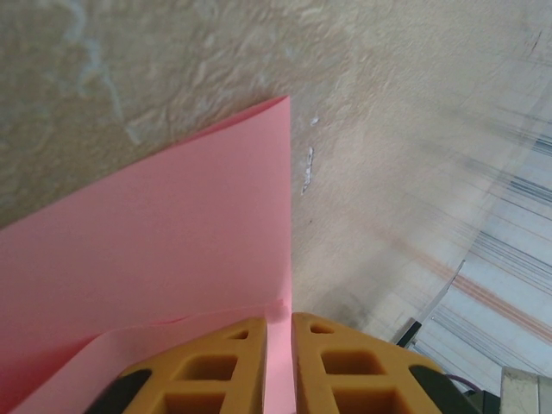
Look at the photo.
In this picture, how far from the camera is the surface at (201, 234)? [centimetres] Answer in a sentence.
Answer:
The camera sees the surface at (201, 234) at a depth of 6.1 centimetres.
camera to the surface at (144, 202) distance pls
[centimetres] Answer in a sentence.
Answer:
The camera sees the surface at (144, 202) at a depth of 4.9 centimetres.
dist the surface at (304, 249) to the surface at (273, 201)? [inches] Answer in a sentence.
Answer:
A string stretched from the surface at (304, 249) to the surface at (273, 201) would measure 1.1 inches.
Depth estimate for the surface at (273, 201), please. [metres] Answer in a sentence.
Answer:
Seen from the camera, the surface at (273, 201) lies at a depth of 0.072 metres.
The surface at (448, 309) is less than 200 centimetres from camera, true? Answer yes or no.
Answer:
yes
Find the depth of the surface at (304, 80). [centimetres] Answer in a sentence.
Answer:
In camera coordinates, the surface at (304, 80) has a depth of 6.1 centimetres.
